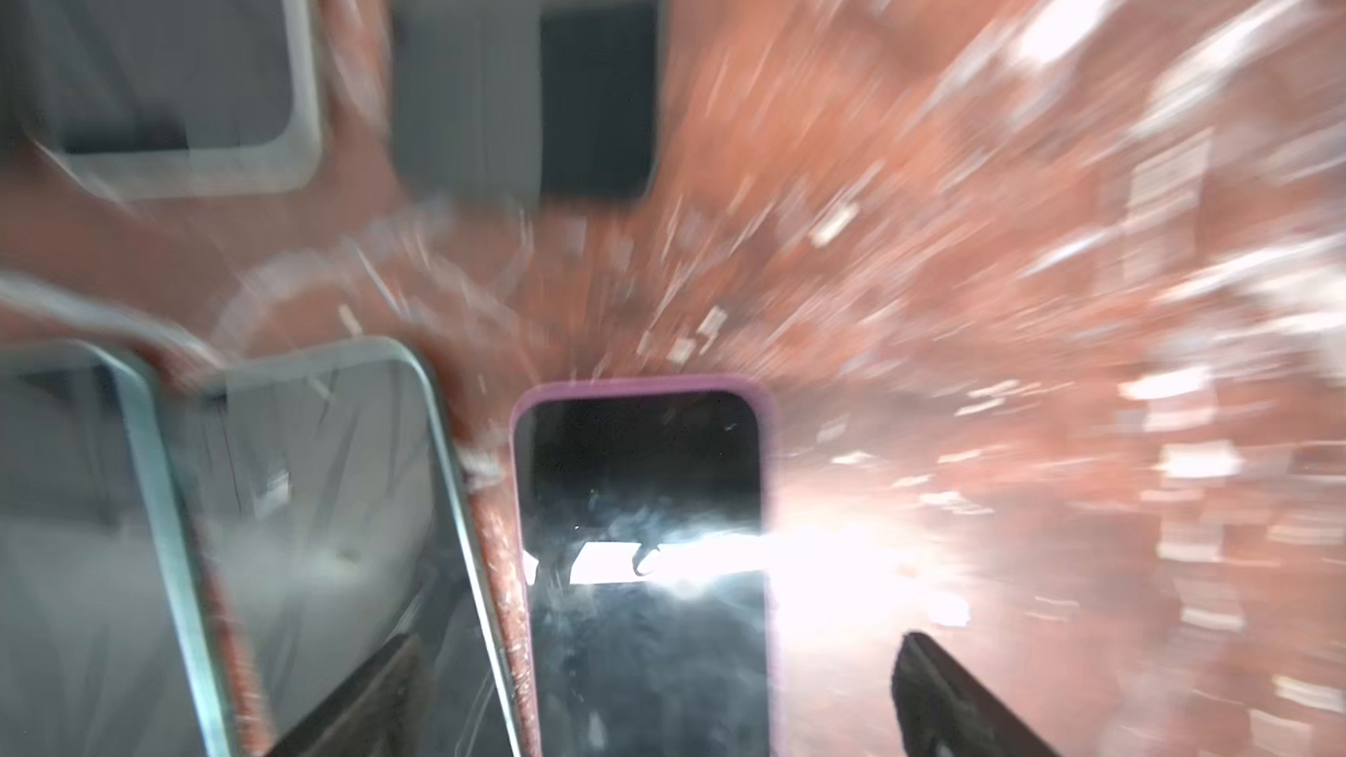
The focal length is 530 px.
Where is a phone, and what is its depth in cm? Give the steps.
Pixel: (639, 459)
Endpoints: (530, 614), (766, 608)
Span in the image = √((766 − 530)² + (614 − 608)²) = 236 px
True span ≈ 7.2 cm
Depth = focal length × true span / span in the image = 530 × 7.2 / 236 = 16.2 cm
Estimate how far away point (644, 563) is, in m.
0.161
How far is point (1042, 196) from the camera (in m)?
0.150
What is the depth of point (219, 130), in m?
0.139
